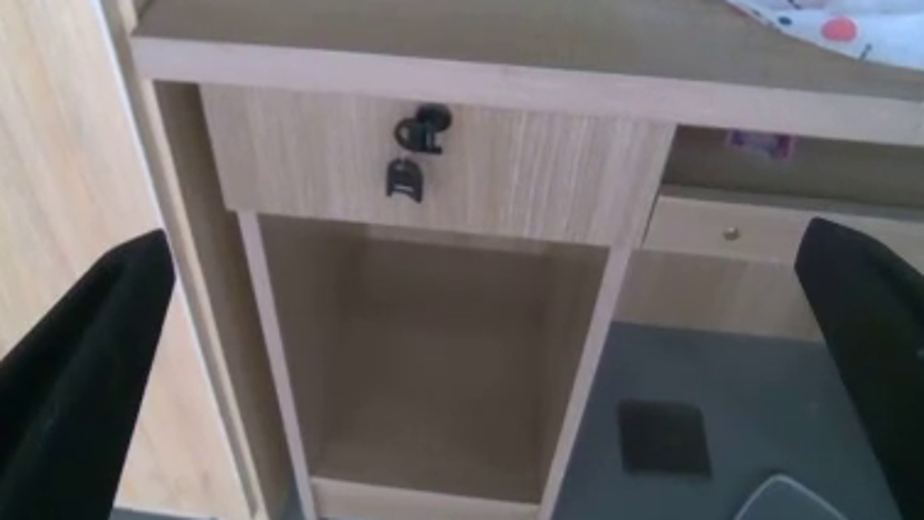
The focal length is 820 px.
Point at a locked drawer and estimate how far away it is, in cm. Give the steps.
Position in the image: (327, 158)
Edges: (214, 146), (656, 186)
Size in pixels = sqrt((656 - 214)**2 + (186 - 146)**2) = 444 px
Actual size ~ 28.4 cm
Distance from the camera = focal length * actual size / size in pixels = 820 * 28.4 / 444 = 52.5 cm
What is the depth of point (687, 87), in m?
0.446
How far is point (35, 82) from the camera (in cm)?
49.4
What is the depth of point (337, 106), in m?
0.493
